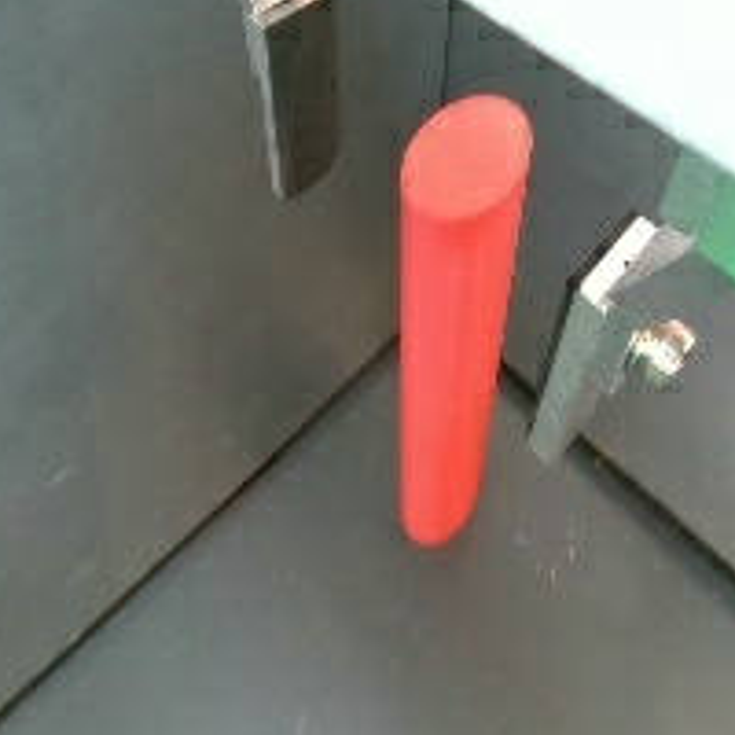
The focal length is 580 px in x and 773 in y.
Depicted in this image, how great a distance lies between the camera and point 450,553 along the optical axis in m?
0.28

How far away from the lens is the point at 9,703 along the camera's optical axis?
250mm

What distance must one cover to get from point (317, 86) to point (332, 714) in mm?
197

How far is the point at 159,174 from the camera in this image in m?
0.27

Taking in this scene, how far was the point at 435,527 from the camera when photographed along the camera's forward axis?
0.27m

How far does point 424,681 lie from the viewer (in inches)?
9.79

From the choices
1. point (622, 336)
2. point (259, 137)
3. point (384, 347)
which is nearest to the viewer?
point (622, 336)

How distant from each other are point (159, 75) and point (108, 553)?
0.553 feet

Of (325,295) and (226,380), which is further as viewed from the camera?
(325,295)

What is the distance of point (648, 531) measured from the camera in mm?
278

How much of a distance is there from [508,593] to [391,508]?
0.07m

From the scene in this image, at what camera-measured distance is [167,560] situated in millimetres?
281

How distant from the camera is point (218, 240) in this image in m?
0.29

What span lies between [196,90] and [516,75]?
17.3cm

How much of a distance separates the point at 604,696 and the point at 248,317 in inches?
8.35

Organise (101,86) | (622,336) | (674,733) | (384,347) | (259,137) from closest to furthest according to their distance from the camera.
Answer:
(622,336), (674,733), (101,86), (259,137), (384,347)

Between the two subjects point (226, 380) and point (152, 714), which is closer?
point (152, 714)

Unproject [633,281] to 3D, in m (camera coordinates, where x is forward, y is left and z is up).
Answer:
(0.095, -0.045, 0.011)

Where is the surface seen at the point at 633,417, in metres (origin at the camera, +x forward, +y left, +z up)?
(0.280, -0.132, -0.018)

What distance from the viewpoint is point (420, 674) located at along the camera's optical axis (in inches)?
9.85

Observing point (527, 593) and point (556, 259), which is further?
point (556, 259)

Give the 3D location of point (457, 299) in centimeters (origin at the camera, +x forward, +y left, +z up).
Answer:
(18.2, -2.9, 1.6)
